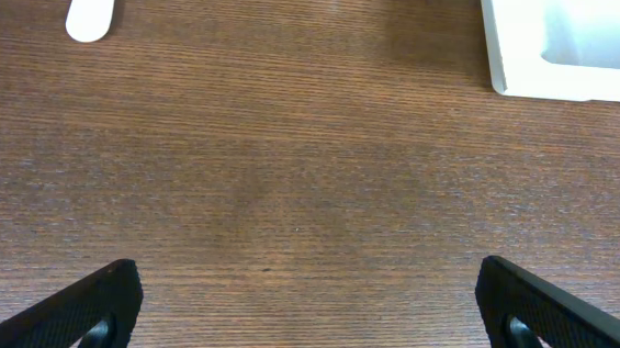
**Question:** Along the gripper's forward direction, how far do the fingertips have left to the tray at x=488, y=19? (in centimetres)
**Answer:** 10.6 cm.

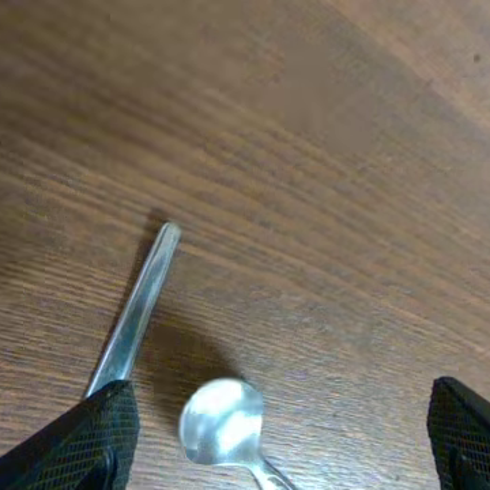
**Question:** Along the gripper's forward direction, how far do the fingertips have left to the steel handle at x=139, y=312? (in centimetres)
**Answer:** 3.8 cm.

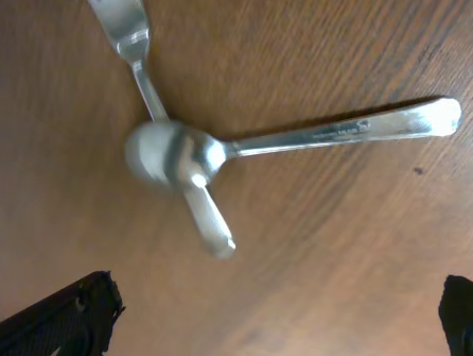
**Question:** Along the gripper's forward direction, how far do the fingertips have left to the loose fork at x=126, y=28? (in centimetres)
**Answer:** 12.7 cm.

